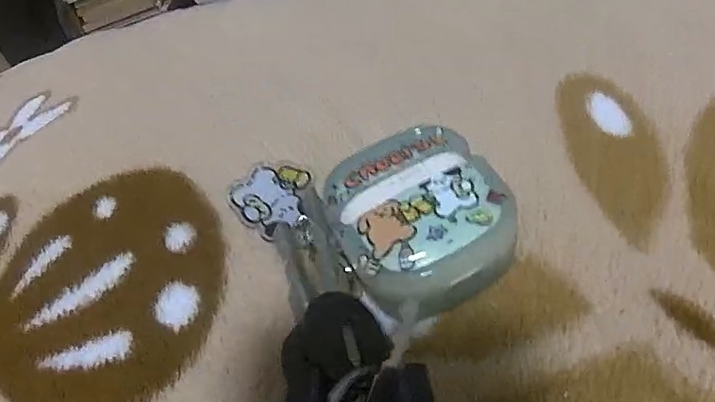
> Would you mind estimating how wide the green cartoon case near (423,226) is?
Approximately 5.4cm.
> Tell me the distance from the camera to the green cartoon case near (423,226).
Approximately 14.1cm.
